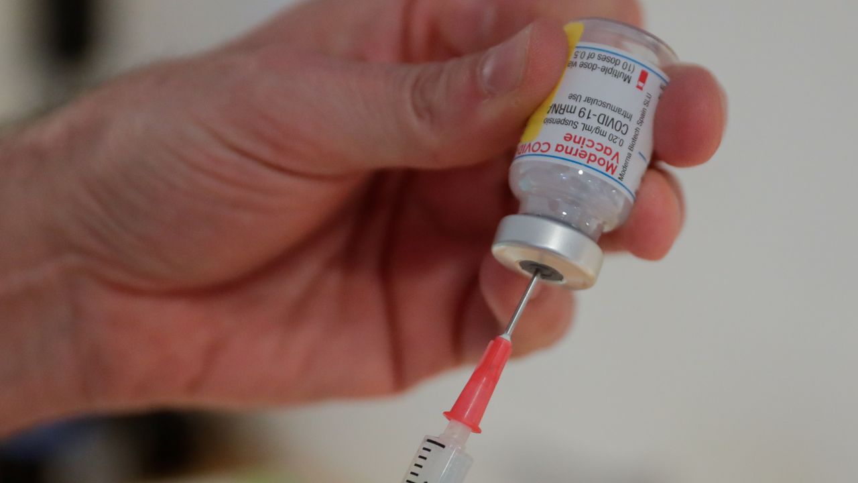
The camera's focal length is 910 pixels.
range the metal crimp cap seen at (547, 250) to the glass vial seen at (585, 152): 0.018 m
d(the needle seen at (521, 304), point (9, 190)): 0.142 m
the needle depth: 0.174 m
